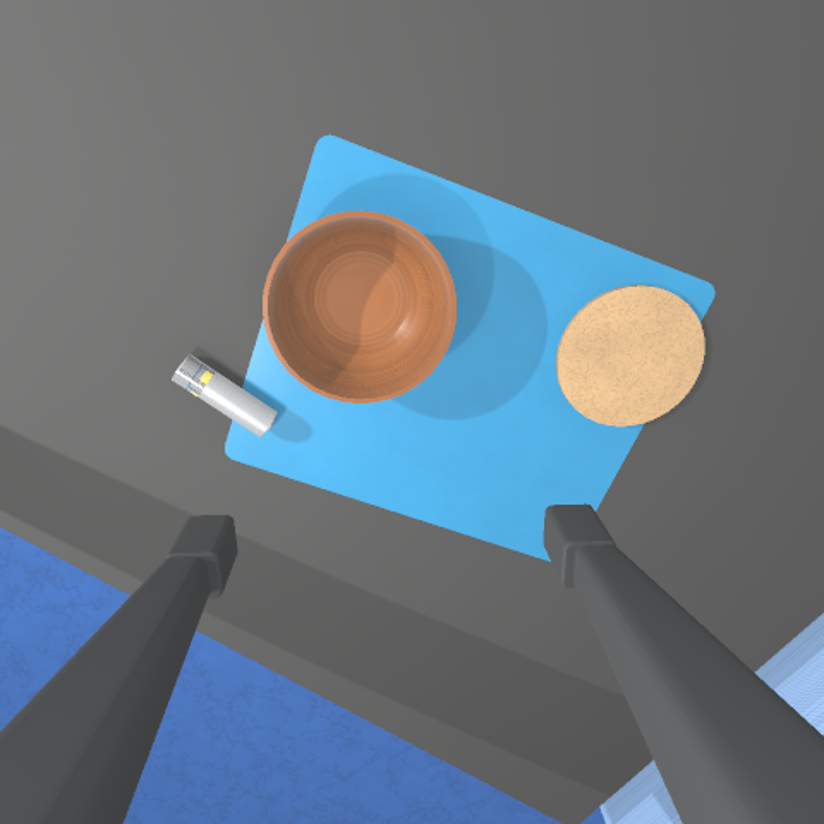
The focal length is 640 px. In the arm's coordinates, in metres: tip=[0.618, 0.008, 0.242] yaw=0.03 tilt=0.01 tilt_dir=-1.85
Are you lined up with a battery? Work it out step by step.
Battery: pixel (224, 395)
Where the gripper would land: (383, 285)
Offset right in the image ≈ -0.107 m
Offset up in the image ≈ -0.066 m
Image right, in the arm's axes = (cos(yaw), sin(yaw)) = (cos(0.03), sin(0.03)) = (1.000, 0.030)
Image up, in the arm's axes = (-sin(yaw), cos(yaw)) = (-0.030, 1.000)
Move = offset right * image right + offset up * image up = -0.107 * (1.000, 0.030) + (-0.066) * (-0.030, 1.000) = (-0.105, -0.069) m
Target = tip + move = (0.618, 0.008) + (-0.105, -0.069) = (0.513, -0.061) m
Length of the move = sqrt((-0.105)^2 + (-0.069)^2) = 0.126 m
Lined up (within 0.02 m)? 0.126 >= 0.02, so no
